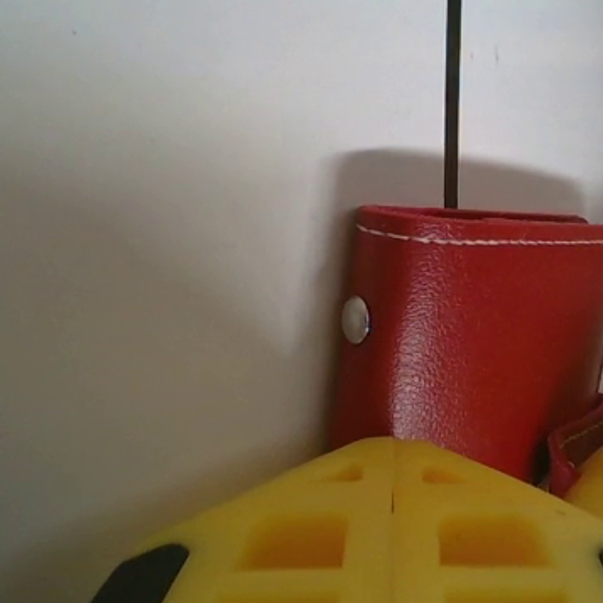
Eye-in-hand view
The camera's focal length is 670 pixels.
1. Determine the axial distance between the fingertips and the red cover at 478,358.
0.017 m
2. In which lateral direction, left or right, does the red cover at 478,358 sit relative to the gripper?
Right
